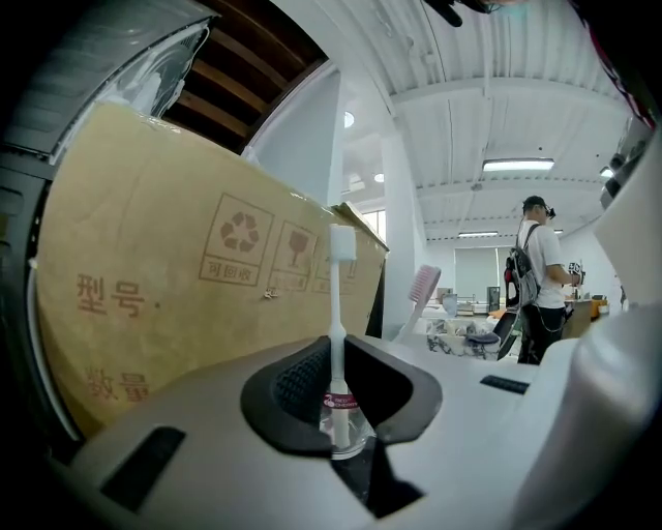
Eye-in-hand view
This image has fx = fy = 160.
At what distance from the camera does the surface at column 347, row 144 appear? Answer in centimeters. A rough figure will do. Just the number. 225
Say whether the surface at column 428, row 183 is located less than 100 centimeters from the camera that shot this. Nope.
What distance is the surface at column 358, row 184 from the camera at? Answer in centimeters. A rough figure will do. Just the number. 332
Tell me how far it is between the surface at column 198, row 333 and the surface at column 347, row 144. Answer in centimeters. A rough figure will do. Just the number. 299
